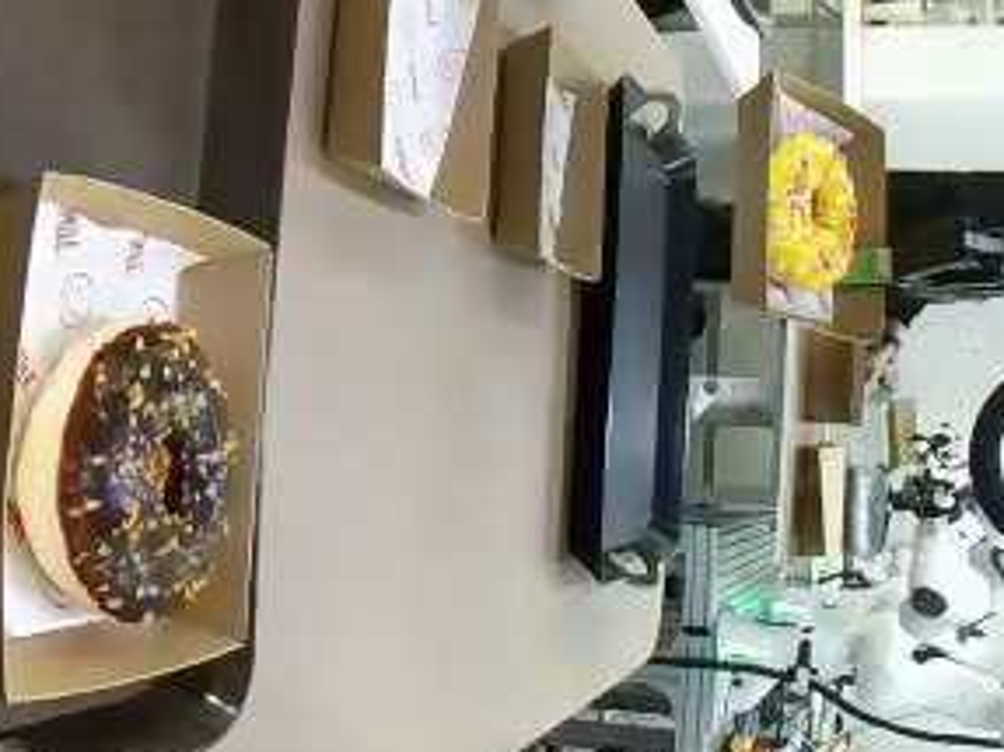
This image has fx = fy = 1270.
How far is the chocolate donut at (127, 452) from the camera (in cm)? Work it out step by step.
Real span ~ 8.9 cm
Edges: (104, 610), (145, 323)
Span in pixels = sqrt((145 - 104)**2 + (610 - 323)**2) = 290 px
Distance = focal length * real span / span in pixels = 1270 * 8.9 / 290 = 39.0 cm
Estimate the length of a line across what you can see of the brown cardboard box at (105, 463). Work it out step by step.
Real span ~ 15.3 cm
Edges: (91, 692), (123, 189)
Span in pixels = sqrt((123 - 91)**2 + (692 - 189)**2) = 504 px
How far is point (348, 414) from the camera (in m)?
0.604
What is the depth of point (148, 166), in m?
0.429
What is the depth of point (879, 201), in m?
0.802
